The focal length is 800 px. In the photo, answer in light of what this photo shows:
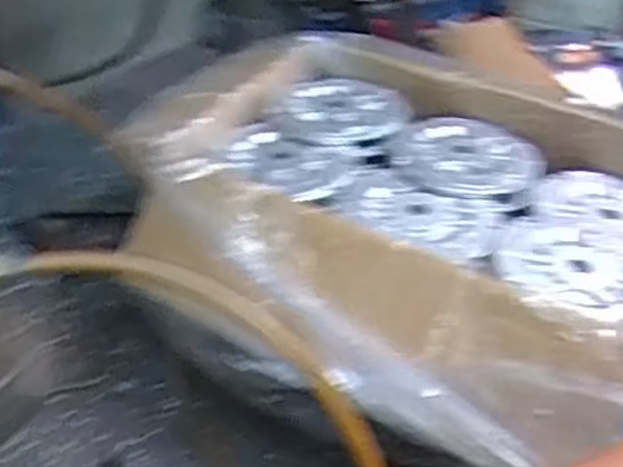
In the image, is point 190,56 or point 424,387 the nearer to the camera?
point 424,387

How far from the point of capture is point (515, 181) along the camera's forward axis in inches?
27.97

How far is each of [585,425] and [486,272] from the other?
12.7cm

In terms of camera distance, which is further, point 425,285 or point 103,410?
point 103,410

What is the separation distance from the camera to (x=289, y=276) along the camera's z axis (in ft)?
2.050

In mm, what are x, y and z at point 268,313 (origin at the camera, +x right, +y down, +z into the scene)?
(-33, 61, 617)

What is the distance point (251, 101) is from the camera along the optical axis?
0.800 metres

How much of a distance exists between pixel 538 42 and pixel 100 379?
733mm

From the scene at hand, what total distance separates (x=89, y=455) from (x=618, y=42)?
2.948ft

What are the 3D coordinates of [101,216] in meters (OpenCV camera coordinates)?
(-0.257, -0.021, 0.994)

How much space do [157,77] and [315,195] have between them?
481 mm

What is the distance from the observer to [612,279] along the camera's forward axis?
616 mm

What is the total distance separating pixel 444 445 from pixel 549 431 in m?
0.074

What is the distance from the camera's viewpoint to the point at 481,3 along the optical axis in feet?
3.907

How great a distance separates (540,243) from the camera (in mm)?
647

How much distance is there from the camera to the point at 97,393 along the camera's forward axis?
30.31 inches

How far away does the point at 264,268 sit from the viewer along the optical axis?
632 mm

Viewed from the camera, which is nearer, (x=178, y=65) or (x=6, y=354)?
(x=6, y=354)

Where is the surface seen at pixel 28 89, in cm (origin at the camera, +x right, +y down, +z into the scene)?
(-21.4, -10.9, 61.4)

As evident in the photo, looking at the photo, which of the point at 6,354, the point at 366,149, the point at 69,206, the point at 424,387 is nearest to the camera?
the point at 6,354

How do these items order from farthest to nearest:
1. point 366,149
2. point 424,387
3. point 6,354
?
1. point 366,149
2. point 424,387
3. point 6,354

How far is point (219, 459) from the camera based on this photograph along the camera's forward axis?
71.9 centimetres

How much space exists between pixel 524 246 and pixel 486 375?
131 mm
